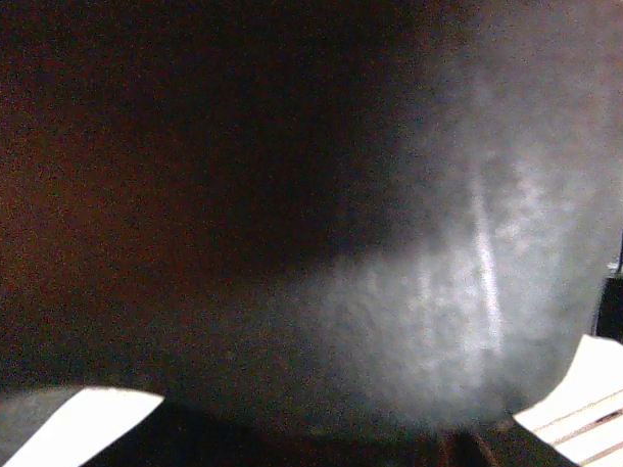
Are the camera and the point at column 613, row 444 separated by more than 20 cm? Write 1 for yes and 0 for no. 1
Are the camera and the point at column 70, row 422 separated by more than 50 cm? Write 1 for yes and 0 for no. 0
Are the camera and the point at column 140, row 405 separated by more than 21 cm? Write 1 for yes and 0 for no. 1
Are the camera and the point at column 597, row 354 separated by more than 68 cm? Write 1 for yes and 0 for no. 0
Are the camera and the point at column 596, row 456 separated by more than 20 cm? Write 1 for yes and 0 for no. 1
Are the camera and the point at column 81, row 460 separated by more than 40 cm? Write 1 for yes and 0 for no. 0
